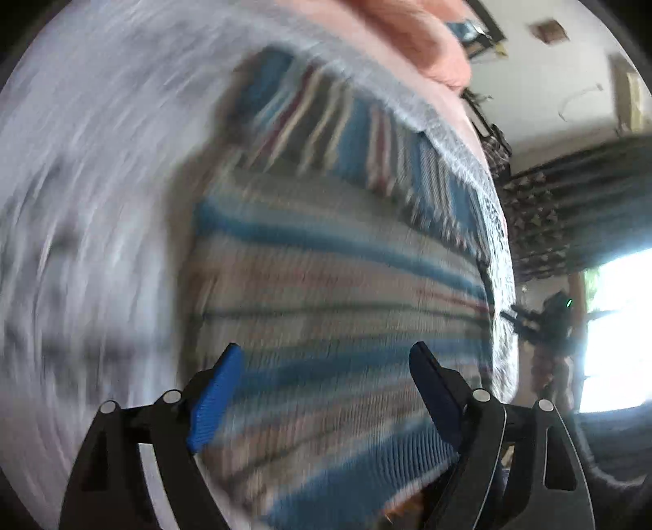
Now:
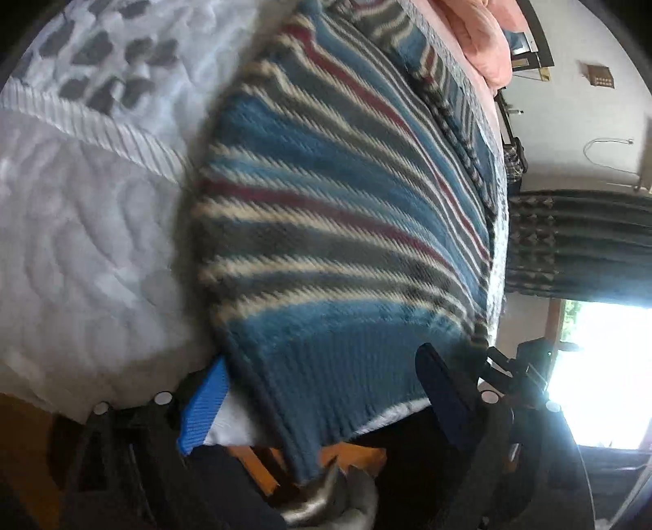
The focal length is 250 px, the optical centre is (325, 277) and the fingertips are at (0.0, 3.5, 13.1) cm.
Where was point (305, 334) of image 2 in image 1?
[309, 491]
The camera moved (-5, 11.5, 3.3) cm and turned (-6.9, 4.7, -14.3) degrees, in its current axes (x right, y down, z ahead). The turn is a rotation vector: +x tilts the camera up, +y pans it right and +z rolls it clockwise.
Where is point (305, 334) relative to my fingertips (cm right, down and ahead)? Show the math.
In image 1: (309, 491)
Lens distortion: too large to triangulate
Depth by eye ≈ 13.1 cm
Right of the camera = (x - centre x) × depth / focal length = (305 - 325) × 13.1 / 250 = -1.0 cm
Down from the camera = (y - centre y) × depth / focal length = (334 - 277) × 13.1 / 250 = 3.0 cm
Offset = (right, down, depth) - fingertips = (-1.0, 3.0, 13.1) - (0.0, 3.5, 13.1) = (-1.0, -0.5, 0.0) cm
Between the fingers? yes
